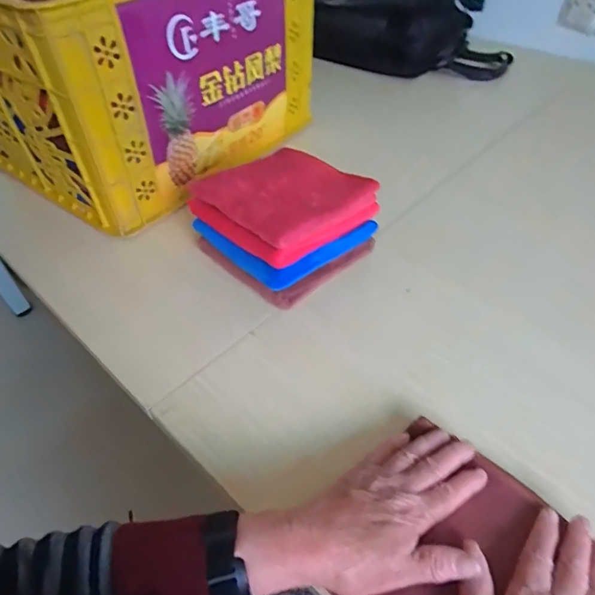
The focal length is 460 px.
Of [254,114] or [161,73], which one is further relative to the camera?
[254,114]

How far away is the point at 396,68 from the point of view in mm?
1199

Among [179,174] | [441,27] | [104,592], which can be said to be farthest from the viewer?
[441,27]

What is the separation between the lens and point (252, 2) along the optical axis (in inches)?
25.55

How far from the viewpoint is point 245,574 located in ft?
0.987

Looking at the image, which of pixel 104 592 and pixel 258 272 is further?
pixel 258 272

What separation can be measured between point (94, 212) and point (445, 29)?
1.021 m

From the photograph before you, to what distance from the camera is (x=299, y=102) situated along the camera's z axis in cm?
83.9

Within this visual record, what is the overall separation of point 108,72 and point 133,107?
2.10 inches

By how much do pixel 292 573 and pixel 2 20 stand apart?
654 mm

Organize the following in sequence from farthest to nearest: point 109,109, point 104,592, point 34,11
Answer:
point 109,109 > point 34,11 > point 104,592

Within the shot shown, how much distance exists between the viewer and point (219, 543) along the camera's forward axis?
30.4cm

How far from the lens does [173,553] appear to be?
315mm

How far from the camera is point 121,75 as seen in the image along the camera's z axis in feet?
1.786

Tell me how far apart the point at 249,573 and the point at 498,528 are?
19.2 centimetres

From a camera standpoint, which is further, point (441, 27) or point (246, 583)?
point (441, 27)

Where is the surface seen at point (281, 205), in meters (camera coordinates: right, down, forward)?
(-0.019, -0.105, 0.516)

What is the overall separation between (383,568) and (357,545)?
0.022m

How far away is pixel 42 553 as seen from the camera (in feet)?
0.993

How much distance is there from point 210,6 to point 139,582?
25.20 inches

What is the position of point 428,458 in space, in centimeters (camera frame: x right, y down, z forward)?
(10.8, 13.2, 37.5)

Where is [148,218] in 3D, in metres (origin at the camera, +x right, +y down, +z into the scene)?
(-0.225, -0.120, 0.688)

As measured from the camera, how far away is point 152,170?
0.641 meters
